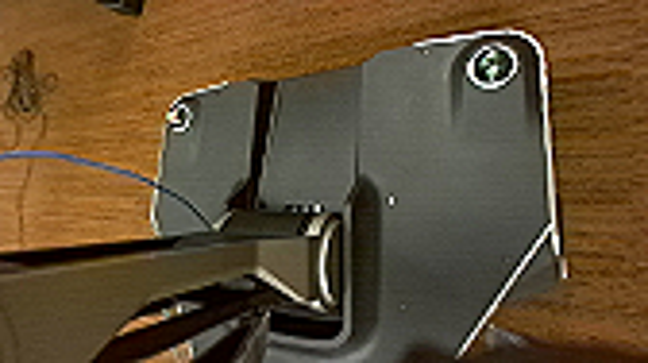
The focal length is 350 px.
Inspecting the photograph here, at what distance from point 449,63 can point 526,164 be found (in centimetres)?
16.0

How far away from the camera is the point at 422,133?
457mm

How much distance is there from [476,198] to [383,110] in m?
0.170

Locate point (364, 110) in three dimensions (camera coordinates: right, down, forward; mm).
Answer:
(59, -102, 500)

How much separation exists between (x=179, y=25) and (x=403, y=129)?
79.9 centimetres

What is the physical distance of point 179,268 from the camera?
9.99 inches

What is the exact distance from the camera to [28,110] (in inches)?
55.80

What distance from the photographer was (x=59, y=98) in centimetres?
128.1

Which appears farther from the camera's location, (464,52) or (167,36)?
(167,36)

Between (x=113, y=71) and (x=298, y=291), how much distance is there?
1.051 metres

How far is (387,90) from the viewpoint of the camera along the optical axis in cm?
48.9

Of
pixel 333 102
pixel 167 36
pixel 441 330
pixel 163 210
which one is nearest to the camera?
pixel 441 330

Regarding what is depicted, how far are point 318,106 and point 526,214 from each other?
0.350 meters

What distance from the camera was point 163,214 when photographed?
2.152 feet

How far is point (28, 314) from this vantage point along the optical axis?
0.177 m

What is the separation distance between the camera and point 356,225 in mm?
450

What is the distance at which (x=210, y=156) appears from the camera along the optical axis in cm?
62.4

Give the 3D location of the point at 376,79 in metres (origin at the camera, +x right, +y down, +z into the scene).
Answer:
(0.075, -0.147, 0.501)

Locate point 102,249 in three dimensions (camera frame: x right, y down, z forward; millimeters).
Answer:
(-188, 58, 296)

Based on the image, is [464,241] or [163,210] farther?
[163,210]

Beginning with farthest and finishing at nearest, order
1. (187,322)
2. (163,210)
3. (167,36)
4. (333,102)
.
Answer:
(167,36), (163,210), (333,102), (187,322)

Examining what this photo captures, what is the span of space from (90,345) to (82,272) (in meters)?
0.042

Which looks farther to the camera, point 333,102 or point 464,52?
point 333,102
